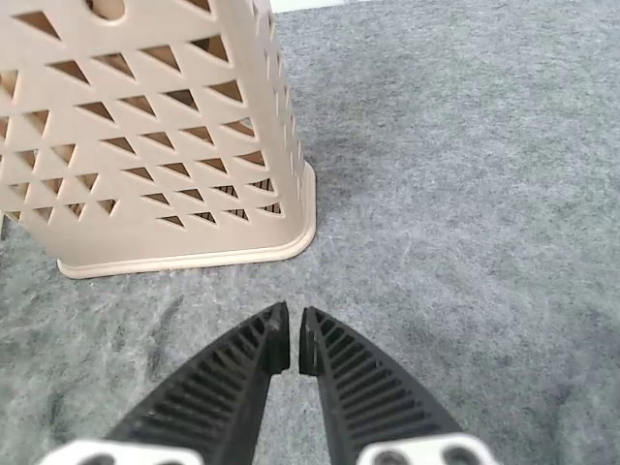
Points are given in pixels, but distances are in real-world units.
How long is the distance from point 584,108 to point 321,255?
0.171m

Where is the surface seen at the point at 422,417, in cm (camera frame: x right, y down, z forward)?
(2.0, 3.6, 8.6)

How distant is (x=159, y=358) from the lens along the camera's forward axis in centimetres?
19.8

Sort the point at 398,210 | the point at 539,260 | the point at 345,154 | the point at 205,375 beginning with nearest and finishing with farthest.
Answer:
the point at 205,375
the point at 539,260
the point at 398,210
the point at 345,154

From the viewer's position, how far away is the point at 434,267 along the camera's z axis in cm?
20.3

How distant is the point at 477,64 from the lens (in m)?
0.285

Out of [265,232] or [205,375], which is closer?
[205,375]

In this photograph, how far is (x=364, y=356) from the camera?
0.106 meters

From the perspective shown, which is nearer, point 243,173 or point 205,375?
point 205,375

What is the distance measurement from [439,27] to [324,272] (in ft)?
0.724

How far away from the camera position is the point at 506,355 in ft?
0.578

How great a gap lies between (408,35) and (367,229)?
7.24 inches

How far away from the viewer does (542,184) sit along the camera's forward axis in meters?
0.220

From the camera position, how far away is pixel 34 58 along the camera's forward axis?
0.449 feet

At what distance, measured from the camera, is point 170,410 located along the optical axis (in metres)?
0.086

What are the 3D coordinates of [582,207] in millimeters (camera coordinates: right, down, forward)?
(125, -12, 209)

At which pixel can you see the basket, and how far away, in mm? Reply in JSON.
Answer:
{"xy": [146, 145], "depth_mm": 164}

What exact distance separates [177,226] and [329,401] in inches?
5.36
